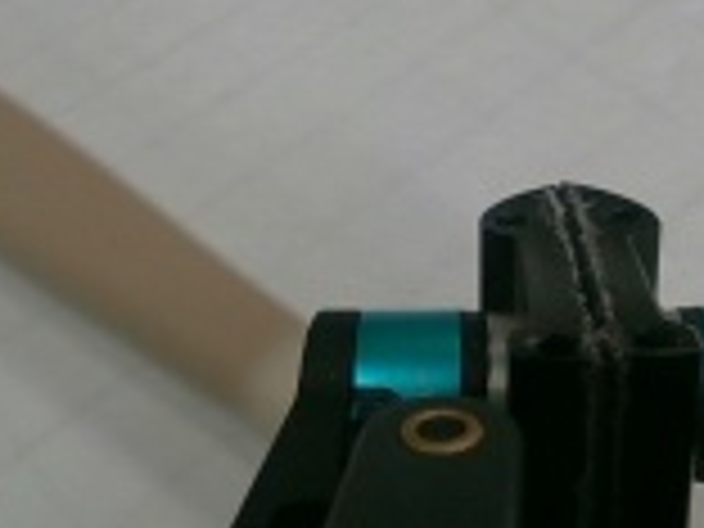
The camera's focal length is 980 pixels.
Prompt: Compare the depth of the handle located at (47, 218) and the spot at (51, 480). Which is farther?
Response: handle located at (47, 218)

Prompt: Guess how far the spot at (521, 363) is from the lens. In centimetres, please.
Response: 7.3

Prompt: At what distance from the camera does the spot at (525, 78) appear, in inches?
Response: 7.2

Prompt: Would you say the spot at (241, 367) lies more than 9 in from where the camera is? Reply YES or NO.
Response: NO

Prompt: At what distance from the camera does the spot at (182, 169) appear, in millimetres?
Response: 180

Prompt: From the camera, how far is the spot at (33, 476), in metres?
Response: 0.149

